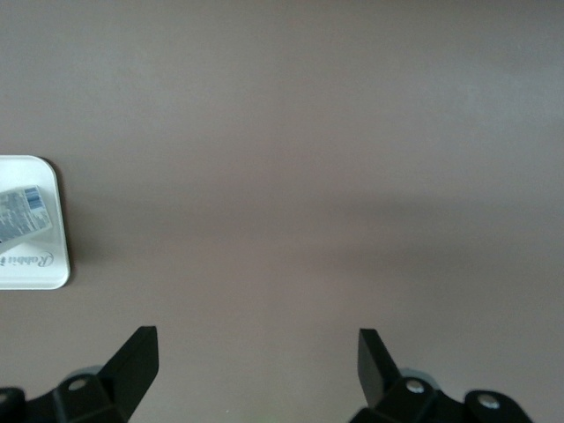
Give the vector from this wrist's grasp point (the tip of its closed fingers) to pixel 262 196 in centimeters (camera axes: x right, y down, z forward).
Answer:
(-2.5, -8.5, 38.3)

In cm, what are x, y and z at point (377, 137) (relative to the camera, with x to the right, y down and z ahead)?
(14.5, -11.6, 52.8)

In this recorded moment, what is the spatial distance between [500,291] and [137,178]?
0.647m

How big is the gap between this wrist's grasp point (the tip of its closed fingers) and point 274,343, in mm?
481

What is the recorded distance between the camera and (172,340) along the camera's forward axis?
607 mm

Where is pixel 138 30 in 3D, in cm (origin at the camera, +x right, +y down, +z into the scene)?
(-20.9, -26.2, 48.4)

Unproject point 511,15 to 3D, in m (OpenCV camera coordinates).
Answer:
(0.330, -0.287, 0.491)

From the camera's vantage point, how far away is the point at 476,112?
0.522 metres

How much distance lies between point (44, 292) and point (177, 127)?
36.9 cm

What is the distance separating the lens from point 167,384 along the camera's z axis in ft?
2.065

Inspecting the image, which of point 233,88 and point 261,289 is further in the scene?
point 261,289

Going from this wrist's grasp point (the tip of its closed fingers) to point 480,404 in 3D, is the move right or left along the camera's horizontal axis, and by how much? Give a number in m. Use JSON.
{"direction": "right", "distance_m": 0.066}

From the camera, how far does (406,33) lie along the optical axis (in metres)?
0.493

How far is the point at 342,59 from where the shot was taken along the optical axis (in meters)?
0.500

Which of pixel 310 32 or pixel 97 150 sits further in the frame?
pixel 97 150

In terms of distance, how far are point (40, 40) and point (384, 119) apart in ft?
1.692

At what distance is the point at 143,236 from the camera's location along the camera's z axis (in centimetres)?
55.9

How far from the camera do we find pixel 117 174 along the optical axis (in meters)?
0.533

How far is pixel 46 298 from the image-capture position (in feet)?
1.908

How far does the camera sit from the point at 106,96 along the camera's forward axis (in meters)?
0.505

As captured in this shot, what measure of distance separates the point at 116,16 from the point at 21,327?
54.2cm

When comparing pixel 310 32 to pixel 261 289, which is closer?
pixel 310 32

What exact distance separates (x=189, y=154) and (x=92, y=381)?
453 mm

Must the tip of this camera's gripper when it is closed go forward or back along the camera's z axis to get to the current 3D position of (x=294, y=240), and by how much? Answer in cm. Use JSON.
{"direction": "forward", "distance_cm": 40.1}

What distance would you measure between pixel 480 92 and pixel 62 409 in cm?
60.3
